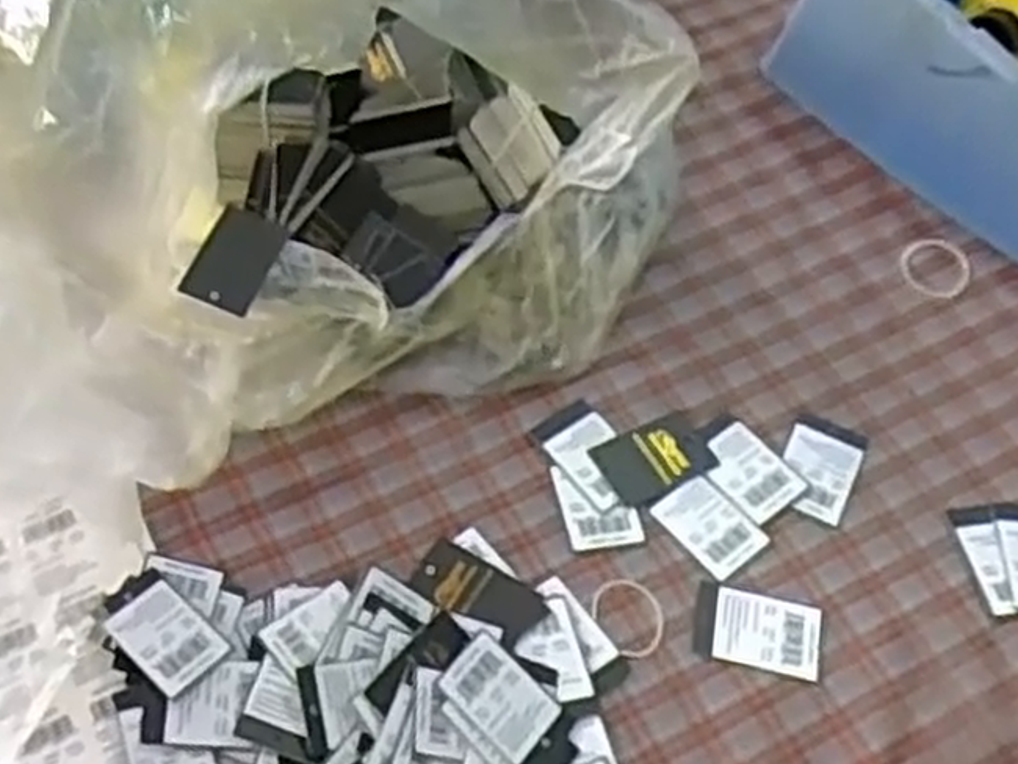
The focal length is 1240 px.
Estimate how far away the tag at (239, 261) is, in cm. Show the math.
Edge pixels: (260, 214), (209, 304)
Physical span ≈ 4.5 cm
Span in the image = √((260 - 209)² + (304 - 214)²) = 103 px
Depth = focal length × physical span / span in the image = 1240 × 4.5 / 103 = 54.2 cm
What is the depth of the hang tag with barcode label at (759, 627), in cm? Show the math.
Edge pixels: (696, 616), (822, 647)
Physical span ≈ 5.1 cm
Span in the image = √((822 - 696)² + (647 - 616)²) = 130 px
Depth = focal length × physical span / span in the image = 1240 × 5.1 / 130 = 48.6 cm
